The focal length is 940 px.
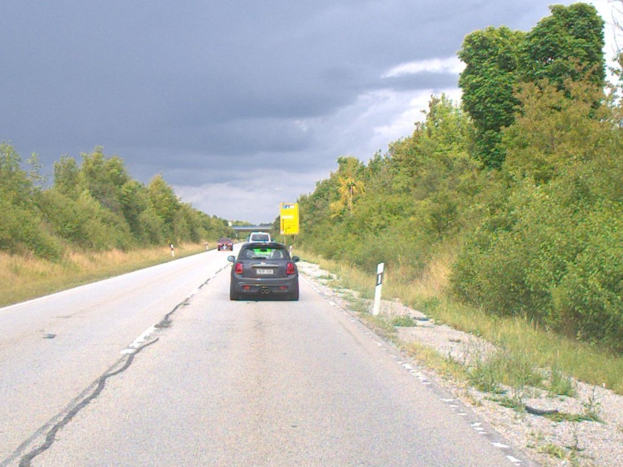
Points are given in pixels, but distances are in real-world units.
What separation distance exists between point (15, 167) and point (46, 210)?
7.02 m

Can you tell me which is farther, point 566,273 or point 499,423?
point 566,273

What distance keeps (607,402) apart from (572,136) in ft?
56.7

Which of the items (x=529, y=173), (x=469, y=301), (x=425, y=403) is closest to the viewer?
(x=425, y=403)

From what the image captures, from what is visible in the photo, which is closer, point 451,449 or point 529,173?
point 451,449

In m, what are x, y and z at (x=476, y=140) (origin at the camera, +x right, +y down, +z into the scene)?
(7.22, -3.89, 41.41)

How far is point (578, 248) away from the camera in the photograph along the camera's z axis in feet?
54.0

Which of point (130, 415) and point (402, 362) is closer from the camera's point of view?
point (130, 415)

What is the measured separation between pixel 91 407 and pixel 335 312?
37.7 feet

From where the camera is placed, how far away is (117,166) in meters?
77.3

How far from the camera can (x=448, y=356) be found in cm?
1273

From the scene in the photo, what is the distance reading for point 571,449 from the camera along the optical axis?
680cm

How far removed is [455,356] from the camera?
12198mm

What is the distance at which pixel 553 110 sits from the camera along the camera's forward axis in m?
25.9

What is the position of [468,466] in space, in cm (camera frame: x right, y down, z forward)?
(107, 152, 645)

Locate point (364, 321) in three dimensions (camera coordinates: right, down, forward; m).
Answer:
(0.99, 1.57, 17.53)

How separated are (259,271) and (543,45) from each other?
14731 mm

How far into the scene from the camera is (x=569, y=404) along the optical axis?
9252 millimetres

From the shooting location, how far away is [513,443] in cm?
710

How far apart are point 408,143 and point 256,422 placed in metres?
47.0

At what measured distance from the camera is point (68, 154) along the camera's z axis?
2500 inches

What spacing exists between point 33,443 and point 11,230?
111 ft

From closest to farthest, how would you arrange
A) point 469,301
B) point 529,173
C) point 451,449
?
point 451,449 → point 469,301 → point 529,173
